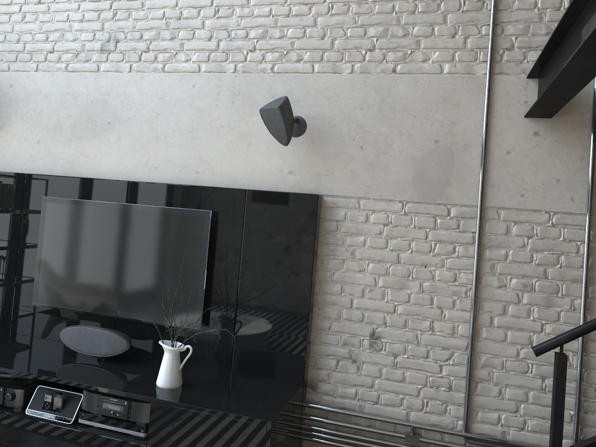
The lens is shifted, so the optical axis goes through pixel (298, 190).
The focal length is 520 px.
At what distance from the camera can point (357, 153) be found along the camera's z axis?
3.24 meters

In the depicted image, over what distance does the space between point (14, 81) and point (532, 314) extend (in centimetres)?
400

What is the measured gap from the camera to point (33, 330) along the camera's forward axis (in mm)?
3708

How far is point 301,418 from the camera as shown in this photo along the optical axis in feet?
10.4

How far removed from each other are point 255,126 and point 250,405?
1.72 meters

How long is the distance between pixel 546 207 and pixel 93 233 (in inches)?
114

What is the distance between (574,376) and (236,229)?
2132mm

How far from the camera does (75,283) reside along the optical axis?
11.7 feet

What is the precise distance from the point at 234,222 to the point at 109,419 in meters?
1.34

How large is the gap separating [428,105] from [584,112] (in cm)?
86

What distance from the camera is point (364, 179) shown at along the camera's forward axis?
3.22 metres

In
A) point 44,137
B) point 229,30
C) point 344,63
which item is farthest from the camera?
point 44,137

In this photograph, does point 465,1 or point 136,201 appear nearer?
point 465,1

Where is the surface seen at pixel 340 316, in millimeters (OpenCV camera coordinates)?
(264, 793, 3217)

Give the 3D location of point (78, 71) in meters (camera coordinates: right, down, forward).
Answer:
(-1.64, -0.88, 3.86)

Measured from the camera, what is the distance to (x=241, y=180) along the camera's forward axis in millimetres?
3440

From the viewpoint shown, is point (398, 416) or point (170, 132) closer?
point (398, 416)

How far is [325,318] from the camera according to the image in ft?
10.6

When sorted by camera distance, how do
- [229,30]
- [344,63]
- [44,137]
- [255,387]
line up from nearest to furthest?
[255,387]
[344,63]
[229,30]
[44,137]

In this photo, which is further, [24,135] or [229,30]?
[24,135]

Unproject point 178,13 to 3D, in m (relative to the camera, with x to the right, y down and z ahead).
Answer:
(-0.84, -1.25, 3.64)

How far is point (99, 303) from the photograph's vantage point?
11.5ft

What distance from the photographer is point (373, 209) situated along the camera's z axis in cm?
319
